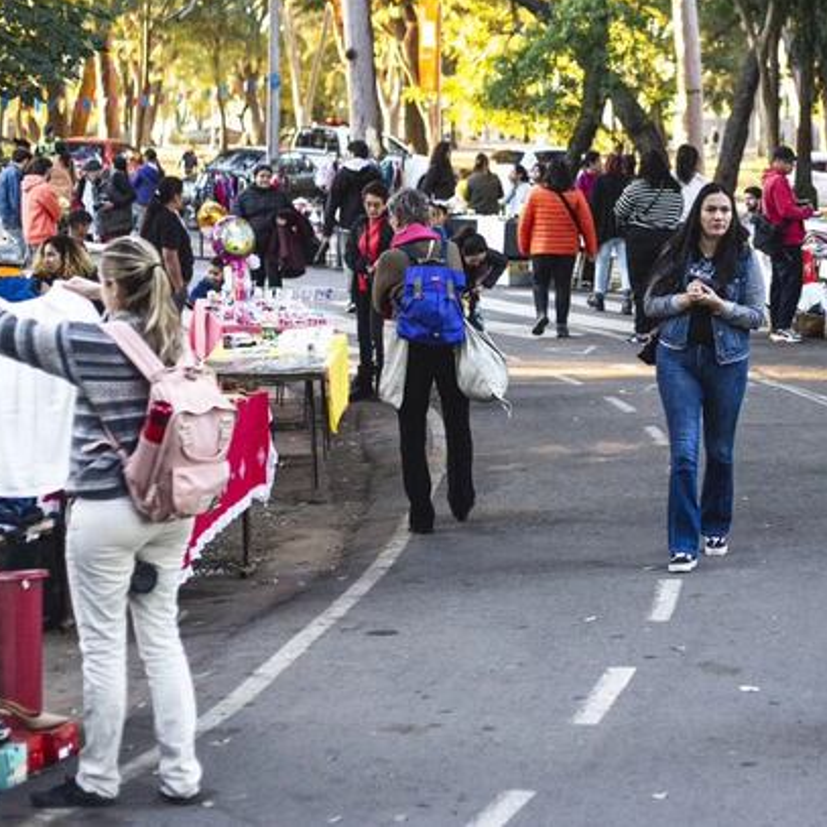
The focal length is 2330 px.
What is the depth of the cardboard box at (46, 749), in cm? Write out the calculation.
Endpoints: (16, 740), (73, 721)
Real size ≈ 20.6 cm
Size in the image = √((73 - 16)² + (740 - 721)²) = 60 px
Distance = focal length · real size / size in the image = 2330 · 20.6 / 60 = 800.0 cm
